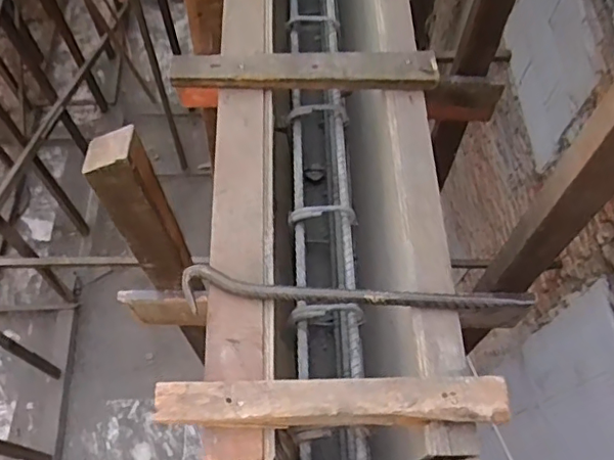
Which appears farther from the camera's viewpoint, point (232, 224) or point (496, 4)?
point (496, 4)

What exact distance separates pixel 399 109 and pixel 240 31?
0.836ft

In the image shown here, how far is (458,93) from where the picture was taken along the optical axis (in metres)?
1.338

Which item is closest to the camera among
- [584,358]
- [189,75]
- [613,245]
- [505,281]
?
[189,75]

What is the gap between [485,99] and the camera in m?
1.333

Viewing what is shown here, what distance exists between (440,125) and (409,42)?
652 millimetres

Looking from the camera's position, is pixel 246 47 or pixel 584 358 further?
pixel 584 358

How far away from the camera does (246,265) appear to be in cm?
65.7

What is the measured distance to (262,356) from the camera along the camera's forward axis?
610 mm

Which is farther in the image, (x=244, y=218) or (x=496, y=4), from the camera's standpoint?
(x=496, y=4)

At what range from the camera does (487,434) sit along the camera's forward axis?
213.3 cm

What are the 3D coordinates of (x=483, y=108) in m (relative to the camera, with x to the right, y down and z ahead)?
(0.417, -0.287, 1.362)

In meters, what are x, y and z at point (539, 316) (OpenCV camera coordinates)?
(0.984, 0.366, 2.436)

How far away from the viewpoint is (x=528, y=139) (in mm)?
2541

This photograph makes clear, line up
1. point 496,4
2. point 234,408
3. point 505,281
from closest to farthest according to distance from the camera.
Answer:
point 234,408 → point 505,281 → point 496,4

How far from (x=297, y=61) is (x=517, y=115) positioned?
2.141m

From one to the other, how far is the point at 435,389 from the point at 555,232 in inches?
16.20

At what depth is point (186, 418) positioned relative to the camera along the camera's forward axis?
56.2 cm

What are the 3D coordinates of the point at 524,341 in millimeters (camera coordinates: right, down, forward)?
(980, 505, 2596)

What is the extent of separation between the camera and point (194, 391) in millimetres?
571

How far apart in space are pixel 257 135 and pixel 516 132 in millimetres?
2226

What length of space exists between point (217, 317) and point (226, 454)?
140mm

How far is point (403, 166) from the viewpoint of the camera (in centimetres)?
71.2
